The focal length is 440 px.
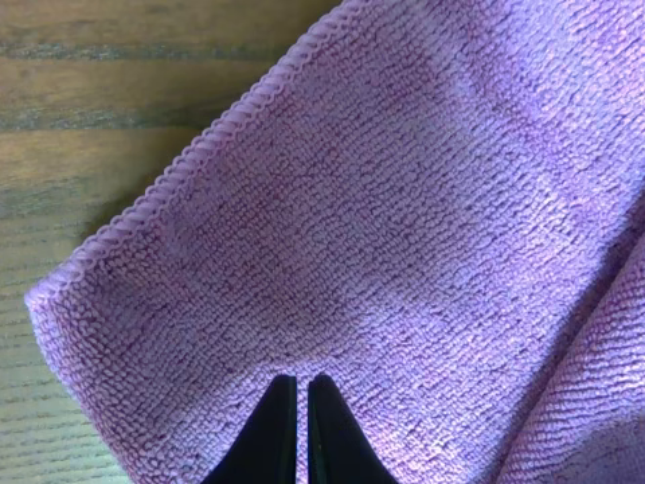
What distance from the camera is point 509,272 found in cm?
10.5

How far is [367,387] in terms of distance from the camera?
0.10 metres

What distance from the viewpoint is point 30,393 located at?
4.18 inches

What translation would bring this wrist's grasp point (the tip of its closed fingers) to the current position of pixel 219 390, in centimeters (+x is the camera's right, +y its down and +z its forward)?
(-1.7, 0.0, 0.3)

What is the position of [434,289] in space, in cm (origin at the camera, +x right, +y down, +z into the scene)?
(2.6, 1.1, 10.3)

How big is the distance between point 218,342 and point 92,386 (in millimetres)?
27

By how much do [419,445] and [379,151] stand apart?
0.07 m

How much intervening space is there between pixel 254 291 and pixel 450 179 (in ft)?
0.17

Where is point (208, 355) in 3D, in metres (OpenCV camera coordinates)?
(-0.026, 0.026, 0.097)

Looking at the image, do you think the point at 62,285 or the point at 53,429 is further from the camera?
the point at 53,429

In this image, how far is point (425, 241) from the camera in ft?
0.34

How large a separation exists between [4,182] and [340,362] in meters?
0.09

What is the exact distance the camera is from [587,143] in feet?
0.34

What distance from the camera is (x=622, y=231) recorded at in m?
0.11

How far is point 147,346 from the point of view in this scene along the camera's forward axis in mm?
93

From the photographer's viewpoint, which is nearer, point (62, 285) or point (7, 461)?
point (62, 285)

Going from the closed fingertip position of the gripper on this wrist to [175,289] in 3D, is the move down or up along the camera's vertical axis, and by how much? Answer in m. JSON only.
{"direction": "up", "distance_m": 0.024}

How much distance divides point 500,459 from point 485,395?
19mm

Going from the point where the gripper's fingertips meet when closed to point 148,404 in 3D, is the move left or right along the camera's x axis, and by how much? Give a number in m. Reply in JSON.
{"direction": "left", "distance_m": 0.032}

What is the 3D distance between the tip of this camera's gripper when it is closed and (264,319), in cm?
1.8

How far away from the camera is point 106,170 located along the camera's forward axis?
0.10 meters

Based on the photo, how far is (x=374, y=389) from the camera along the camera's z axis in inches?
4.13

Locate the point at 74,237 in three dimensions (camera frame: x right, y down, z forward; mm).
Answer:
(-60, -1, 101)

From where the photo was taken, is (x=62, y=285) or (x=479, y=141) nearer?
(x=62, y=285)
